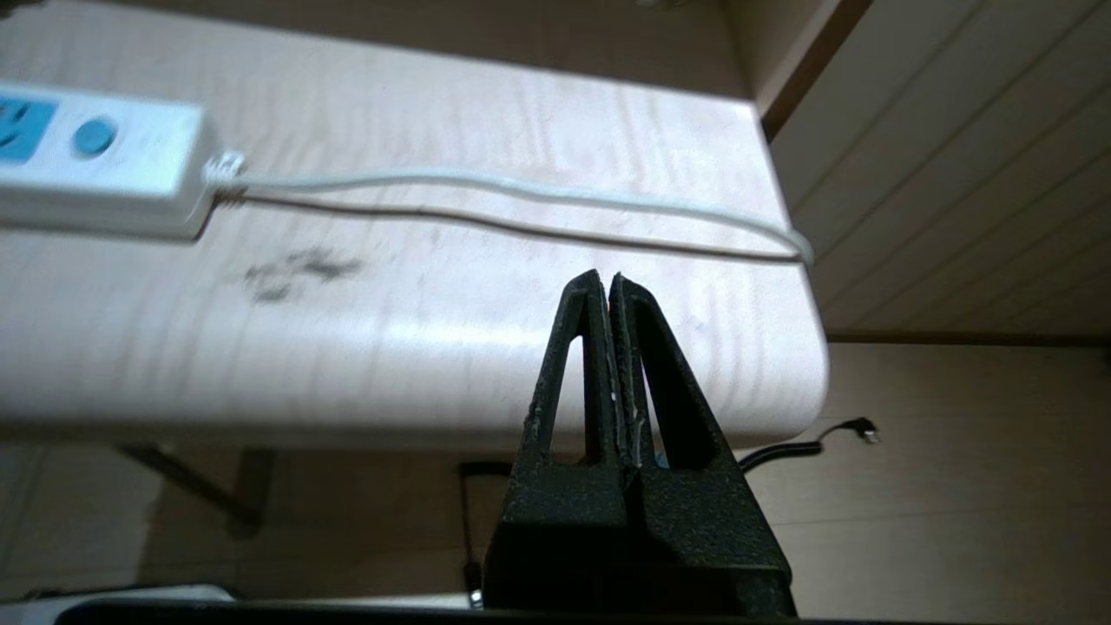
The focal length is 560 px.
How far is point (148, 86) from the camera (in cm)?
27.0
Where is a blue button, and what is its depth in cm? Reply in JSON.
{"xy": [94, 136], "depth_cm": 22.3}
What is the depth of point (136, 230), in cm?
23.3
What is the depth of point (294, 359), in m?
0.23
